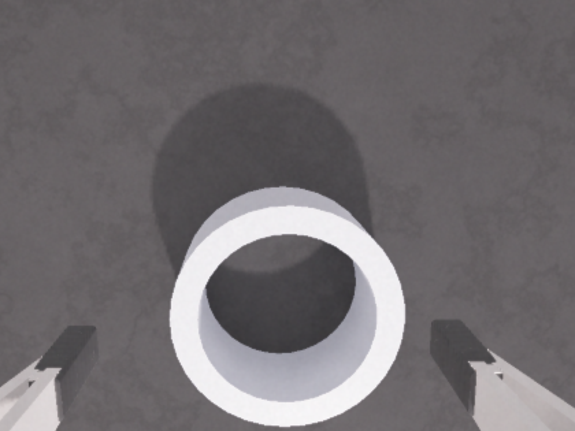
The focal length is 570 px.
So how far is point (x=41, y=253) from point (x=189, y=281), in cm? 9.2cm.
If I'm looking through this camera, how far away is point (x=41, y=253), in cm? 27.6cm.
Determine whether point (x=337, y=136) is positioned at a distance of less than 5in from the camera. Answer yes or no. No.
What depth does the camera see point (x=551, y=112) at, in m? 0.280m.
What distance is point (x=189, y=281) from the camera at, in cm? 23.4cm.
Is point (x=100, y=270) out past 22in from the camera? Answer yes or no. No.
